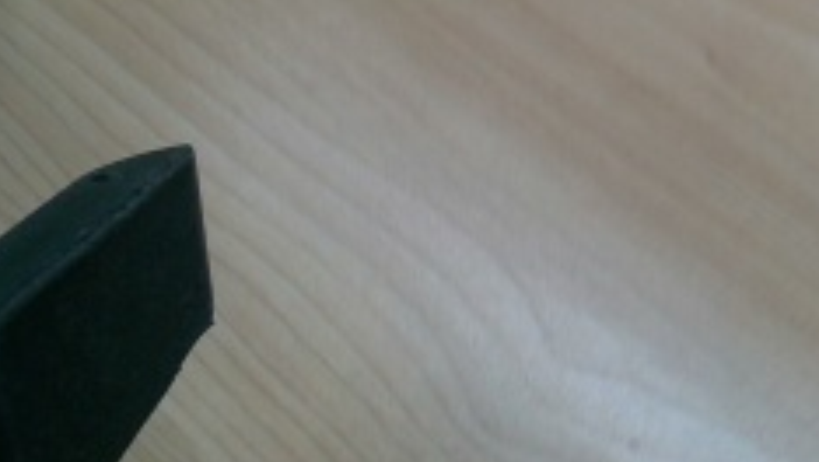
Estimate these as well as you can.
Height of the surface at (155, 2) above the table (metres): 0.000
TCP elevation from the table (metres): 0.100
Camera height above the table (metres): 0.199
